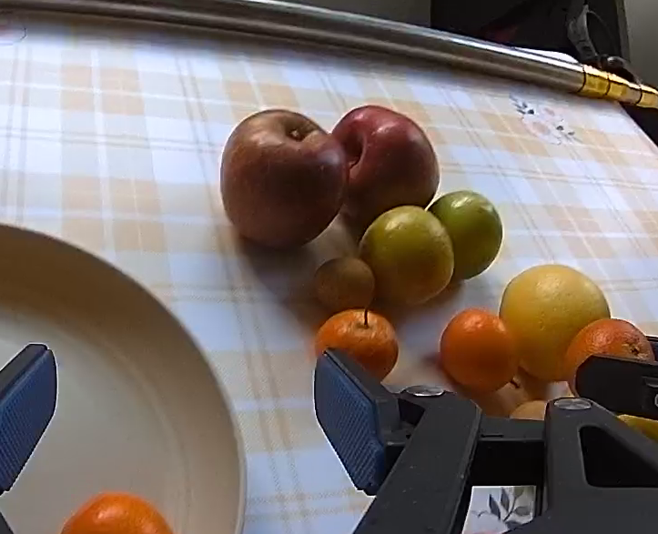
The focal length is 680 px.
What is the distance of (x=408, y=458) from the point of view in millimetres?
88

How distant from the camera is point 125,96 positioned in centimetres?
37.8

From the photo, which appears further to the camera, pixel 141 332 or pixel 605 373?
pixel 141 332

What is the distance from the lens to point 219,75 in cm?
42.8

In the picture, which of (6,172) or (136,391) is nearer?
(136,391)

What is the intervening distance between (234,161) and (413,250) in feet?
0.305

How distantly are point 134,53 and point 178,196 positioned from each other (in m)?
0.136

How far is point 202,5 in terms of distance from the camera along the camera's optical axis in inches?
17.79

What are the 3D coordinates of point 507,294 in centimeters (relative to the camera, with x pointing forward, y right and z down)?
(34.2, 9.2, 1.5)

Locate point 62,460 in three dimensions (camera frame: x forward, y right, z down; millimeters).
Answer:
(224, -92, 72)

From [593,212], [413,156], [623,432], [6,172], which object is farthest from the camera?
[593,212]

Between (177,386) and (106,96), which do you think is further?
(106,96)

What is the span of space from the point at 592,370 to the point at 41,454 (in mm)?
198

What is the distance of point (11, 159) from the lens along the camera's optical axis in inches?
12.24

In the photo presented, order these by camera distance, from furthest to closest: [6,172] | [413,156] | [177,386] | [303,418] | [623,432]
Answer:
[413,156], [6,172], [303,418], [177,386], [623,432]

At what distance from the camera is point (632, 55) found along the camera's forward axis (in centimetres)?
132.0

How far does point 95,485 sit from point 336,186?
0.556 feet

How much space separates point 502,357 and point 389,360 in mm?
58

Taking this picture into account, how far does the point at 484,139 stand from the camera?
0.493m

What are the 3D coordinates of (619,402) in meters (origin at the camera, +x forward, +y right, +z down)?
(0.219, 0.102, 0.048)

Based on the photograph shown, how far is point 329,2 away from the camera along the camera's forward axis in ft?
5.133

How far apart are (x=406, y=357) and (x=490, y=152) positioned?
0.217 metres

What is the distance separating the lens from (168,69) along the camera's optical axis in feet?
1.357
